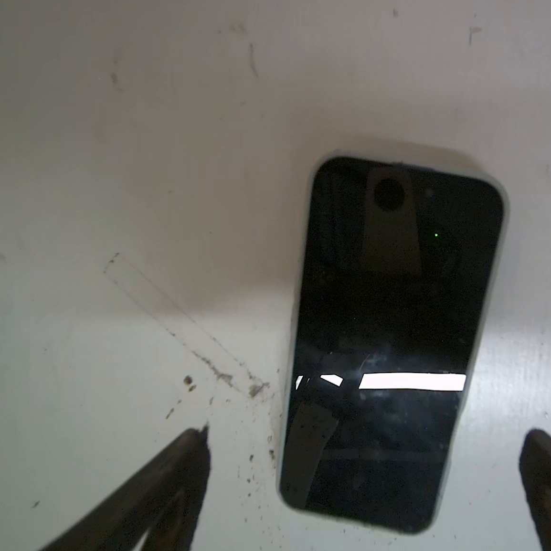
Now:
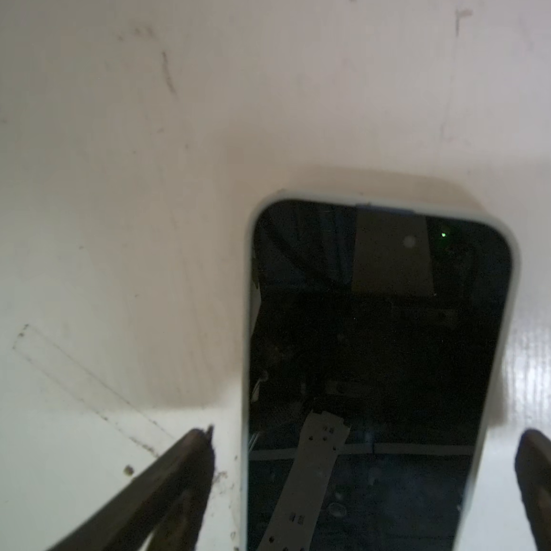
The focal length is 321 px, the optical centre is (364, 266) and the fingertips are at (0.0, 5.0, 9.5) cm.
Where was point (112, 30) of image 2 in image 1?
[214, 24]
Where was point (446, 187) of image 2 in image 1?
[458, 155]
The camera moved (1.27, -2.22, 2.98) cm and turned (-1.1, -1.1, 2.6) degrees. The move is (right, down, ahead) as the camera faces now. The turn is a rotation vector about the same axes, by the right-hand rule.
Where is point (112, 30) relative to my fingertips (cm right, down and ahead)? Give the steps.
Same point in image 1: (214, 24)
Lens distortion: small
With the camera's turn undone = (214, 24) rotated by (1.1, 1.1, -2.6) degrees = (208, 23)
Disparity in x = 208 − 112 = 96 px
Pixels from centre = 208 − 364 = -156 px
Depth = (focal length × move right − pixels from centre × move ahead) / disparity = (321 × 1.27 − (-156) × 2.98) / 96 = (407.67 − (-464.88)) / 96 = 872.55 / 96 = 9.1 cm
Right of the camera ≈ -7.2 cm
Down from the camera ≈ -6.3 cm
Offset = (right, down, depth) − fingertips = (-7.2, -6.3, 9.1) − (0.0, 5.0, 9.5) = (-7.2, -11.3, -0.4) cm
Would closing now pinch that exact spot? no
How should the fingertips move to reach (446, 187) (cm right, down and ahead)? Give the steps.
Same point in image 1: (458, 155)
Lens distortion: small, but non-square pixels can throw off triangulation
Depth ≈ 9.2 cm
Right of the camera ≈ 2.3 cm
Down from the camera ≈ -2.1 cm
Offset = (right, down, depth) − fingertips = (2.3, -2.1, 9.2) − (0.0, 5.0, 9.5) = (2.3, -7.1, -0.3) cm
Would closing now pinch that exact spot? no
